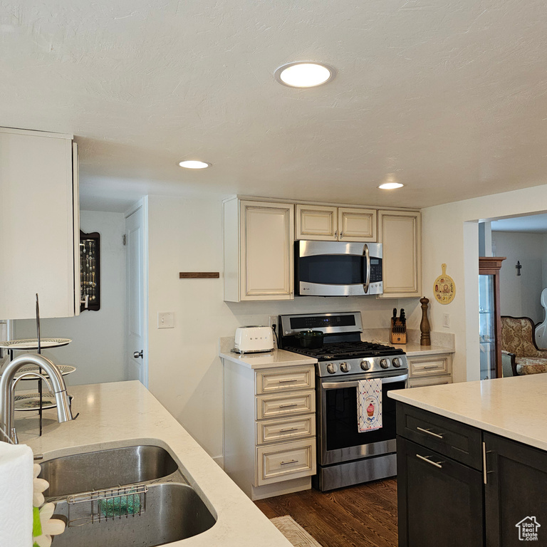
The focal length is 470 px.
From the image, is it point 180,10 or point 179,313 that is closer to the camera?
point 180,10

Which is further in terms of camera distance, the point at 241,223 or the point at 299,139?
the point at 241,223

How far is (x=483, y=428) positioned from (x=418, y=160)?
1.36m

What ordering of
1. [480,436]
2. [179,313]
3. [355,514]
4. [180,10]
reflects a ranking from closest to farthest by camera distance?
[180,10] < [480,436] < [355,514] < [179,313]

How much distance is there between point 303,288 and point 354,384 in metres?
0.82

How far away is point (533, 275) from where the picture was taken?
23.9 feet

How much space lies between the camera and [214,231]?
3.74 meters

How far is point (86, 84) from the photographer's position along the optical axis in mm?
1483

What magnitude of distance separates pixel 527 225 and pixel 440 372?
11.7 ft

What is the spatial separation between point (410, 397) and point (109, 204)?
9.08ft

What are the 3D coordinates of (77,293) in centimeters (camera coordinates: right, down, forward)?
(-84, 9, 201)

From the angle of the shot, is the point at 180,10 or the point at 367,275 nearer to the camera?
the point at 180,10

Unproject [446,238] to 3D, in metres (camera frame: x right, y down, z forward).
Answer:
(1.45, -0.30, 3.94)

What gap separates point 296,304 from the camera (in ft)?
13.2

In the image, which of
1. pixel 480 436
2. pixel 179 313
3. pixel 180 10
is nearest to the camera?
pixel 180 10

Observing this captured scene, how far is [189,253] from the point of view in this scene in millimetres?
3656

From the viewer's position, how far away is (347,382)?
3.38 m

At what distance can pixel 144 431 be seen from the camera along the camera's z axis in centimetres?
192

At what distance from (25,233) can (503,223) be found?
19.1 ft

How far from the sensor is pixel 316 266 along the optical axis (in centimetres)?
370

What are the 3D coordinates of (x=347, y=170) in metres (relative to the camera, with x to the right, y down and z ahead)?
(0.43, -0.59, 2.70)

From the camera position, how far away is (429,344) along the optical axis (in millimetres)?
4031

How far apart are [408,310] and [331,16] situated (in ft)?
11.7
